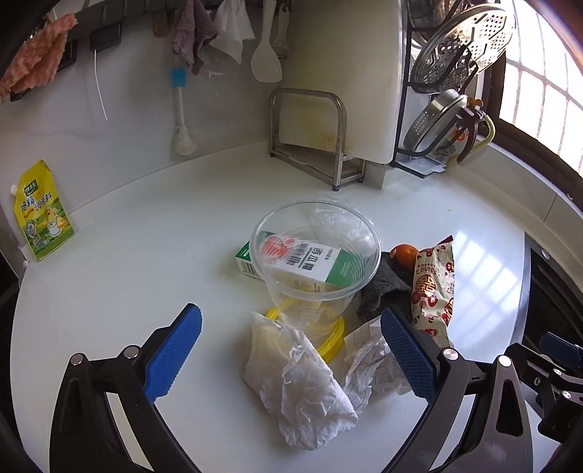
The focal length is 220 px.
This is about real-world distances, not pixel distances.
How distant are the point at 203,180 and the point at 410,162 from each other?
42.3cm

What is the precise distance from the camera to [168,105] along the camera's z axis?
0.315 metres

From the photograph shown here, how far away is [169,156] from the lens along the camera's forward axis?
0.378 m

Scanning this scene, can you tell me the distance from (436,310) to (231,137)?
1.564 feet

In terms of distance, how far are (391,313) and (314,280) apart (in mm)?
100

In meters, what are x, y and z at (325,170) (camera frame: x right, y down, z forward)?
(0.062, -0.134, 0.390)

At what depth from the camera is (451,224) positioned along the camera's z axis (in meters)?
0.322

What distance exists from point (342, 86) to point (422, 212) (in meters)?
0.253

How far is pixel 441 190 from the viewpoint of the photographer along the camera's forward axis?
418 mm

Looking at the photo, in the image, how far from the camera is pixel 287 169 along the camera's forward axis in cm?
45.2

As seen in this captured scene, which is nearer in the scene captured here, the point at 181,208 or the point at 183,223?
the point at 183,223

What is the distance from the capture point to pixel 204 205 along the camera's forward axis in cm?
34.6

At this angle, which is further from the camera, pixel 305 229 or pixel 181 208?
pixel 181 208

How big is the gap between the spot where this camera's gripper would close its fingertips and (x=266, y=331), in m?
0.044

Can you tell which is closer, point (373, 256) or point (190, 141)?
point (373, 256)

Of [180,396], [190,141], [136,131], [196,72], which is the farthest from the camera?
[190,141]

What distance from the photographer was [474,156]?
1.393 ft

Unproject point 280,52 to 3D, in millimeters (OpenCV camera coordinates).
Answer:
(-24, -393, 333)

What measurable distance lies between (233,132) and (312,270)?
0.382 meters

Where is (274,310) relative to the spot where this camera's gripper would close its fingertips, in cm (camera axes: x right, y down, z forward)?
(-1.4, 2.4, 5.9)

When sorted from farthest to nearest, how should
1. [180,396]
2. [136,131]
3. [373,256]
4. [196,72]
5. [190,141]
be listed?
[190,141] → [136,131] → [196,72] → [373,256] → [180,396]

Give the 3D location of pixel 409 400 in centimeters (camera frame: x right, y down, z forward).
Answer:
(9.9, 13.3, 13.4)

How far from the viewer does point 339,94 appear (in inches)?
11.50

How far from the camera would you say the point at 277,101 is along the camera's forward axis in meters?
0.413

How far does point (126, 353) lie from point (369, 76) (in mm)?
385

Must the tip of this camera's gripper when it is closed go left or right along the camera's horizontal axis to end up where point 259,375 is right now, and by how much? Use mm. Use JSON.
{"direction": "left", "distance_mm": 24}

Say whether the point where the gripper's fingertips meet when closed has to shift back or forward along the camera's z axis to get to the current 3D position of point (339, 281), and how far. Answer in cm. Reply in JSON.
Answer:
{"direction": "forward", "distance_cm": 5.9}
